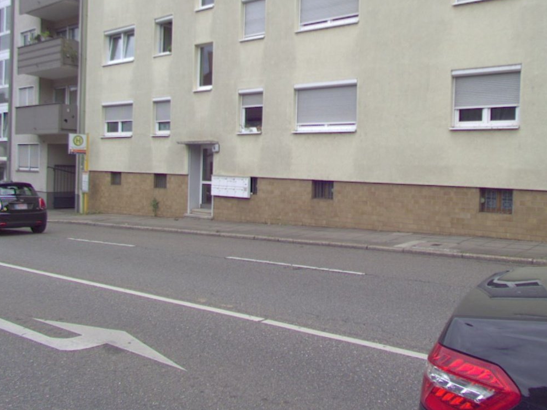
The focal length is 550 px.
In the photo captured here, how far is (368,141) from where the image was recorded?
1442 cm

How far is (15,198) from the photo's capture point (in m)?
14.2

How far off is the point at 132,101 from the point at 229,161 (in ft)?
19.3

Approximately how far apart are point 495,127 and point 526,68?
1.39 m

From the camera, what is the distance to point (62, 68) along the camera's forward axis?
927 inches

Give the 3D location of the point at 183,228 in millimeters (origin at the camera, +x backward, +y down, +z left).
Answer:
(-17047, 705, 2715)

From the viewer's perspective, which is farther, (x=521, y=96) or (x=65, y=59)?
(x=65, y=59)

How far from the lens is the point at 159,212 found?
20.5 metres

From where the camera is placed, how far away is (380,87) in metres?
14.1

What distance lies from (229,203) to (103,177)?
749 cm

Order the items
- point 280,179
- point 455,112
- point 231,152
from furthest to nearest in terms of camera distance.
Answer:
1. point 231,152
2. point 280,179
3. point 455,112

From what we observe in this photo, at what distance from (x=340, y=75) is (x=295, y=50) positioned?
1.84m

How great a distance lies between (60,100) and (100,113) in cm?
574

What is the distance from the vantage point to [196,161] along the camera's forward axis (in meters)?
19.4

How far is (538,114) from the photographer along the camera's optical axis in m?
11.5

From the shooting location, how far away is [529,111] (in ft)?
38.2

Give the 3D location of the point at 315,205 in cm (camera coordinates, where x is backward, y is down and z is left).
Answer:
(-1572, 0, -121)

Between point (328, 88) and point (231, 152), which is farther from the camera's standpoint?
point (231, 152)

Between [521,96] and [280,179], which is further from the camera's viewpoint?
[280,179]

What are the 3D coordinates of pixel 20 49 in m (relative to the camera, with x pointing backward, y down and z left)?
(-28.00, -7.66, 12.81)

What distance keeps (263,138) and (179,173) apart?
4.19 meters

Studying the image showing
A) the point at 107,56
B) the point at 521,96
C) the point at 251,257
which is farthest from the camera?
the point at 107,56

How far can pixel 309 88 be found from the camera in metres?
15.7
